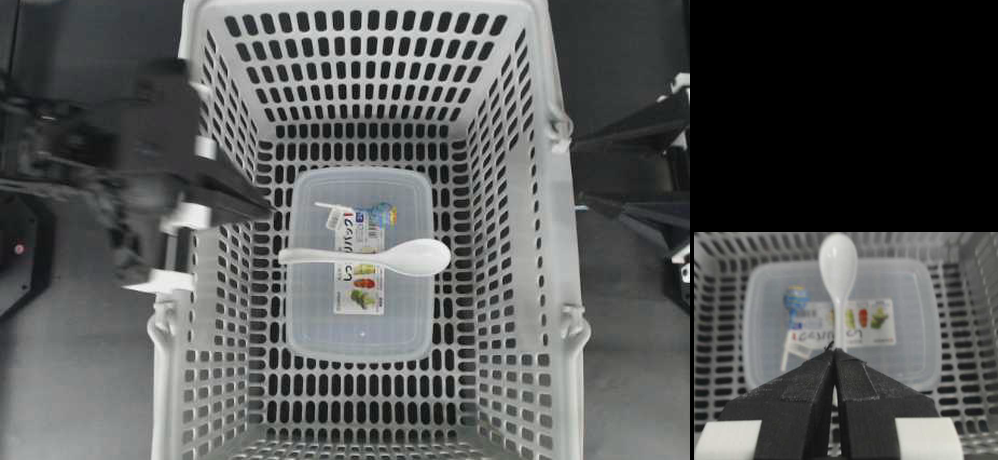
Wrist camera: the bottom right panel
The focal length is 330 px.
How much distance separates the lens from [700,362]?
427 millimetres

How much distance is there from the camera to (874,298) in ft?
1.20

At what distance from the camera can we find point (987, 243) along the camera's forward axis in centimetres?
42.0

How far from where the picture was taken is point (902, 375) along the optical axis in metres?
0.34

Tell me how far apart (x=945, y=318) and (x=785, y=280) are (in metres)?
0.22

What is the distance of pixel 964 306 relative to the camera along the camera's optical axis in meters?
0.45

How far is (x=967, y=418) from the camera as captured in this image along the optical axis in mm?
399

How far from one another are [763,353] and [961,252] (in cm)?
31.2

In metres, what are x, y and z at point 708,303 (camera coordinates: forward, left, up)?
(0.450, 0.188, 0.059)

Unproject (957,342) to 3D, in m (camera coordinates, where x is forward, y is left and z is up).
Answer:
(0.434, -0.146, 0.005)

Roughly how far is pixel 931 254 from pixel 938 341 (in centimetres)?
17.9

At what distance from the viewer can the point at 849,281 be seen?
34.7 centimetres

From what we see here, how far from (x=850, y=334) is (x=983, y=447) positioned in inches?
6.71

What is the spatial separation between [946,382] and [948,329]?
7.1 cm

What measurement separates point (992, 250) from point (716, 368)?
14.95 inches

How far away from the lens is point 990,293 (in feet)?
1.38

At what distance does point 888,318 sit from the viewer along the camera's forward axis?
357 mm

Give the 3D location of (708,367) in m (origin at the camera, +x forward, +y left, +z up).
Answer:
(0.426, 0.178, -0.027)
